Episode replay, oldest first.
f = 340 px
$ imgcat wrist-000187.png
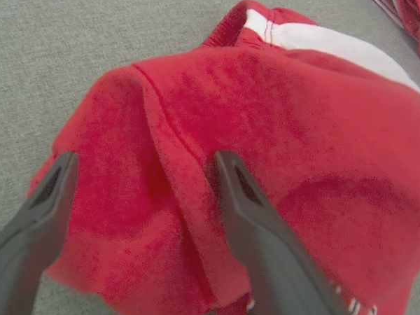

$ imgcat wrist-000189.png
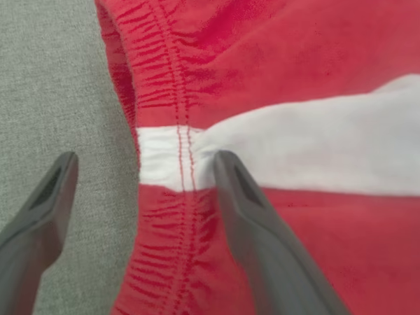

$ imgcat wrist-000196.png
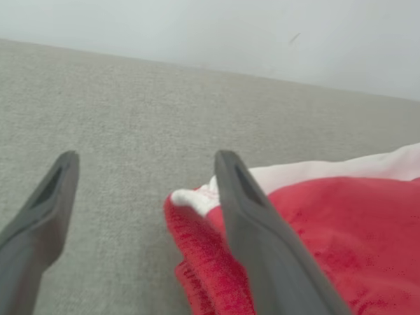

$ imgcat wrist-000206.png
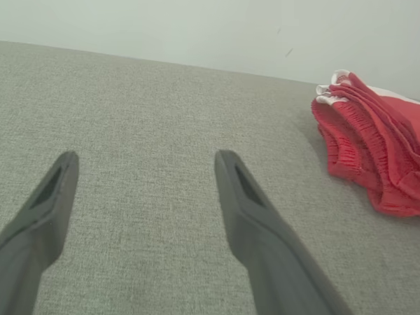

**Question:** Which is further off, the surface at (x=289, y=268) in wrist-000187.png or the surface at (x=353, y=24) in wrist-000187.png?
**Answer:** The surface at (x=353, y=24) in wrist-000187.png.

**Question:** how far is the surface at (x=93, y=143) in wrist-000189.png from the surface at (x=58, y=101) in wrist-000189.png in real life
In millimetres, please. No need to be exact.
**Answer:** About 32 millimeters.

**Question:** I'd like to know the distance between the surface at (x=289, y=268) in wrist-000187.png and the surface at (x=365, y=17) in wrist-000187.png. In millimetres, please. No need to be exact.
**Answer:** About 317 millimeters.

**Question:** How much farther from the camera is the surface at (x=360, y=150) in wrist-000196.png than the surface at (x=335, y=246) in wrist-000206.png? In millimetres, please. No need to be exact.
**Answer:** 42 millimeters.

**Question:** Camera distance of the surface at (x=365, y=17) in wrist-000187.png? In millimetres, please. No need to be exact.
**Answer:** About 327 millimeters.

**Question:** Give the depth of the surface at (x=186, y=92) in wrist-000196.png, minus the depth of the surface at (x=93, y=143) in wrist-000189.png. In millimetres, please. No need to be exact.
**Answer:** 143 millimeters.

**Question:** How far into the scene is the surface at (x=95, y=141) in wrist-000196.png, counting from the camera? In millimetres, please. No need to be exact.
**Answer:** About 211 millimeters.

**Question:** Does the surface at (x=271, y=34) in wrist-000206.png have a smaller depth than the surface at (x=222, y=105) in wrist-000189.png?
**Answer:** No.

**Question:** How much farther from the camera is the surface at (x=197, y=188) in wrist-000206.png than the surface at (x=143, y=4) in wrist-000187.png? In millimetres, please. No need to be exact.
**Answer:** 36 millimeters.

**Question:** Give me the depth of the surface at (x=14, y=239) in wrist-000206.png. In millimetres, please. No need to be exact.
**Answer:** About 68 millimeters.

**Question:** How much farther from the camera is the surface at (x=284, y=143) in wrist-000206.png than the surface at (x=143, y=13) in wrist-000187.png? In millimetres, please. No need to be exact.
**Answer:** 118 millimeters.

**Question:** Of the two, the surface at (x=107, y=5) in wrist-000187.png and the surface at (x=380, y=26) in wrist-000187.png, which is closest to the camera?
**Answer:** The surface at (x=107, y=5) in wrist-000187.png.

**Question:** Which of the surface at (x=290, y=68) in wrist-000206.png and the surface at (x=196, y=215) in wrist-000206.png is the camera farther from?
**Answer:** The surface at (x=290, y=68) in wrist-000206.png.

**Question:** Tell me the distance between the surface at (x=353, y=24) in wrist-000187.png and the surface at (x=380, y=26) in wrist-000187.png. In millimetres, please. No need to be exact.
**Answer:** About 34 millimeters.

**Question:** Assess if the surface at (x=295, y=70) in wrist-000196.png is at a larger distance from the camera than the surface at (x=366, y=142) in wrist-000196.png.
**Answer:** Yes.

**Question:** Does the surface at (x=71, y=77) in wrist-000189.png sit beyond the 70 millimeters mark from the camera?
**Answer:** Yes.

